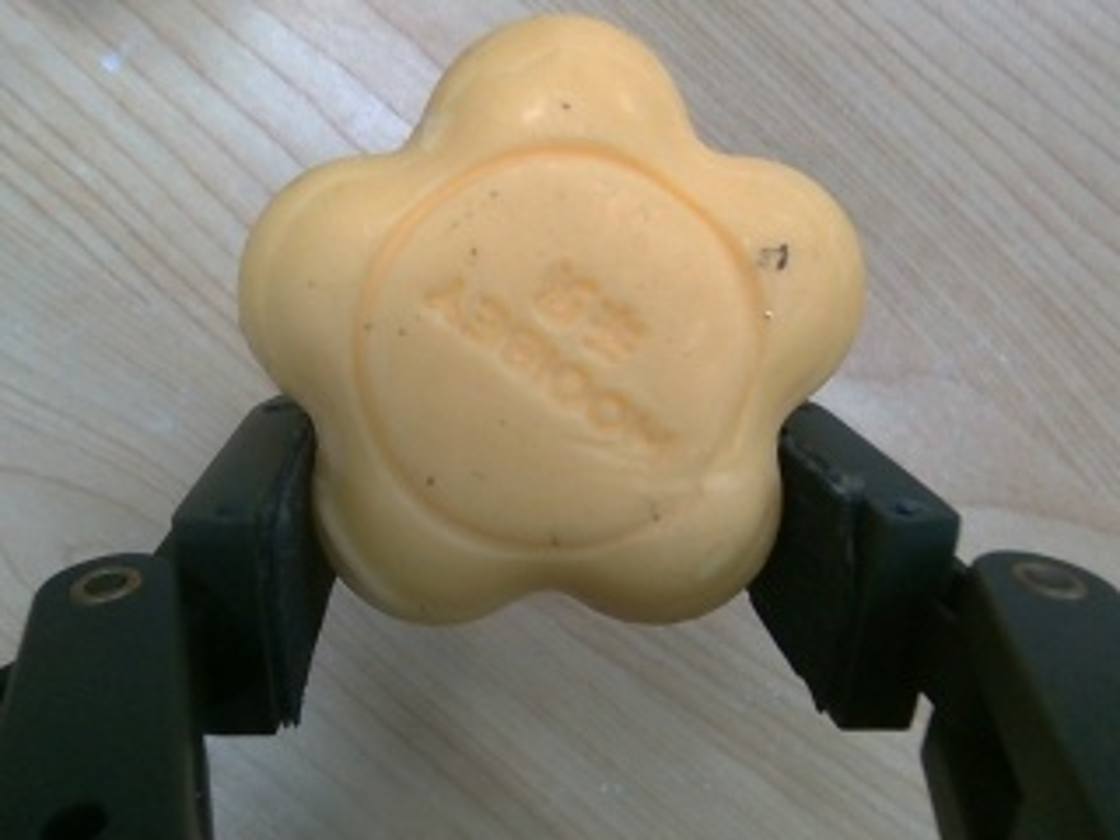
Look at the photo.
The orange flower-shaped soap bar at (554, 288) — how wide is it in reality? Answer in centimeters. ~5.8 centimeters
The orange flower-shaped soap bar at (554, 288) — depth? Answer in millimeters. ~67 millimeters
